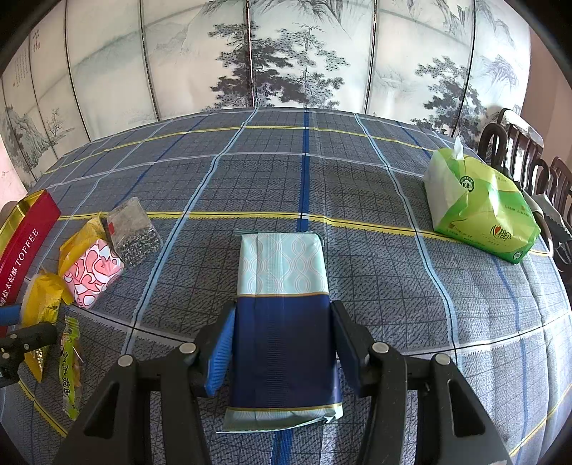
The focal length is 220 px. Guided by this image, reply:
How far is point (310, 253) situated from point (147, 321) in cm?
11.4

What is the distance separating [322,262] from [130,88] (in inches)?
46.38

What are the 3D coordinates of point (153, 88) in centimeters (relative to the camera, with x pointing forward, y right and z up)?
(67.7, -58.6, 72.6)

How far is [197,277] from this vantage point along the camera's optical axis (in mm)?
141

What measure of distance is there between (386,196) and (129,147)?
44.3 centimetres

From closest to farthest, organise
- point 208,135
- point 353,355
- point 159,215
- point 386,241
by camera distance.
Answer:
1. point 353,355
2. point 386,241
3. point 159,215
4. point 208,135

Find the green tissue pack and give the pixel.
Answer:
[483, 211]

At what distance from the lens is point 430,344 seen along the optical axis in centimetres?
10.3

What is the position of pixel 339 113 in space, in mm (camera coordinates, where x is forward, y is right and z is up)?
(378, 117, 272)

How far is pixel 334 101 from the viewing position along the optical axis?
0.762 metres

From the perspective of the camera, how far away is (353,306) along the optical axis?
0.126 metres

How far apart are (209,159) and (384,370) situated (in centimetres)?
26.9

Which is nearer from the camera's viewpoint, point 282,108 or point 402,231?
point 402,231

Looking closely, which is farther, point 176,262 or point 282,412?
point 176,262

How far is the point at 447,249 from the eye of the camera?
153 millimetres

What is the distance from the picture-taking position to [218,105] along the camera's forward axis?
0.768 meters

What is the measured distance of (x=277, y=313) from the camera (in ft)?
0.350

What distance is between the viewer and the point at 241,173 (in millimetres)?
221
